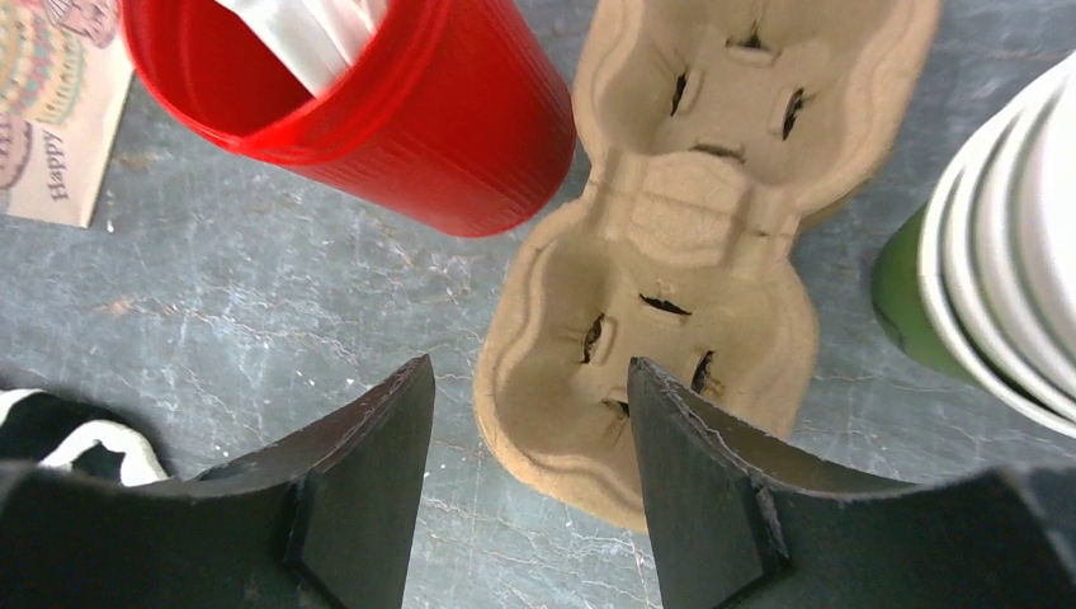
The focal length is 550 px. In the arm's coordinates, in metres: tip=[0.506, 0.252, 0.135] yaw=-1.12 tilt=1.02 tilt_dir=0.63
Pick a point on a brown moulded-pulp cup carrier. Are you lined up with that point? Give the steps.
Brown moulded-pulp cup carrier: at (741, 95)
Going straight down, the gripper lands at: (589, 367)
Gap right in the picture ≈ 0.065 m
Gap up in the picture ≈ 0.106 m
Picture right, in the arm's axes = (cos(yaw), sin(yaw)) = (cos(-1.12), sin(-1.12)) = (0.436, -0.900)
Picture up, in the arm's axes = (-sin(yaw), cos(yaw)) = (0.900, 0.436)
Move = gap right · picture right + gap up · picture up = 0.065 · (0.436, -0.900) + 0.106 · (0.900, 0.436) = (0.124, -0.012) m
Target = tip + move = (0.506, 0.252) + (0.124, -0.012) = (0.630, 0.240) m
Distance to move = √(0.124² + (-0.012)²) = 0.125 m
Lined up (within 0.02 m)? 0.125 ≥ 0.02, so no
